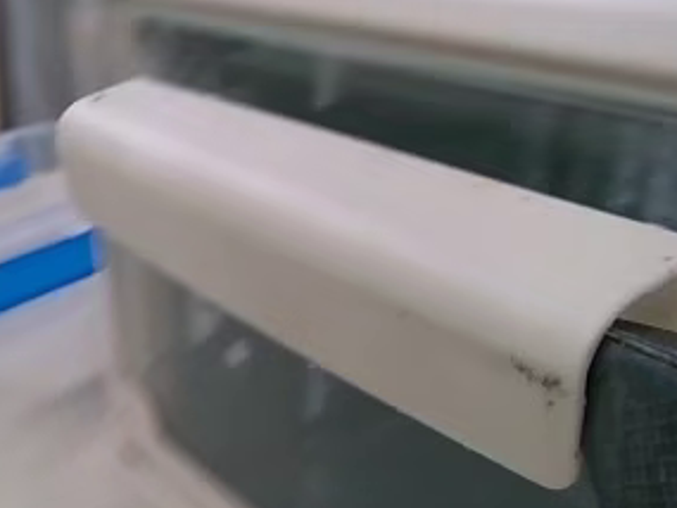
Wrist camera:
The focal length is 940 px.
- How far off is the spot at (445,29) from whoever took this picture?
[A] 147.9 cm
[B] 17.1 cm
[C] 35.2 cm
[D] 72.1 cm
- [B]
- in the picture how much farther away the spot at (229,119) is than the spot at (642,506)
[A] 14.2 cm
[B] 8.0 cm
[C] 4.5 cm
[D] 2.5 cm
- [B]
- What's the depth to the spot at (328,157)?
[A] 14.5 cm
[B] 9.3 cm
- [A]
